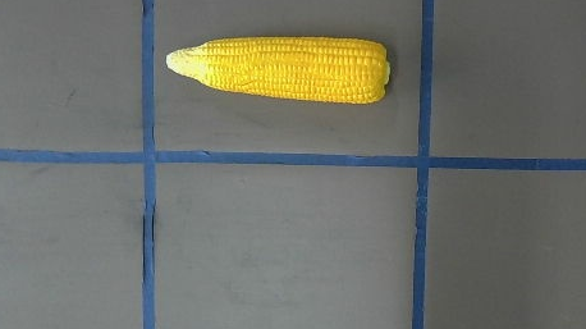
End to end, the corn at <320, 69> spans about 0.18 m.
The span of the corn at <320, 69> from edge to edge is 0.05 m.
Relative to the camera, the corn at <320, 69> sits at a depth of 0.46 m.
